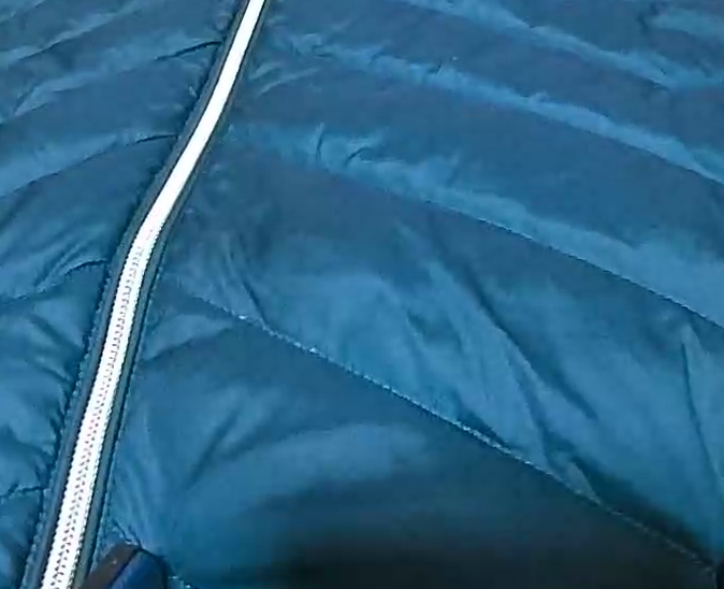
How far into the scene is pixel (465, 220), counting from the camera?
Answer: Roughly 14.6 cm.
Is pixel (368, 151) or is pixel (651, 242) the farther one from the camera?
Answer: Pixel (368, 151) sits farther back.
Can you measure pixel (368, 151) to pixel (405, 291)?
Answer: Around 5.4 cm.
